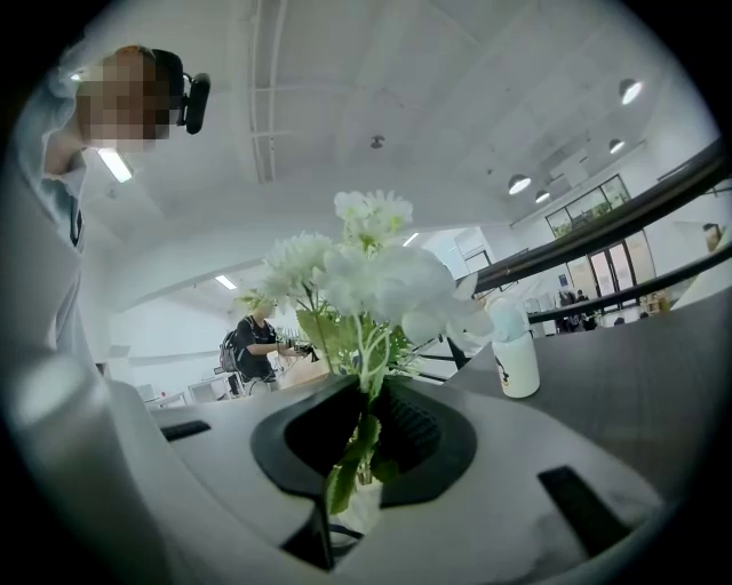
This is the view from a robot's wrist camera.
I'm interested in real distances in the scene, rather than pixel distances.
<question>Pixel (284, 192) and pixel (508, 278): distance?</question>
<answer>2795mm</answer>
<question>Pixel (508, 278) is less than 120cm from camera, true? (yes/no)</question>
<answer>yes</answer>
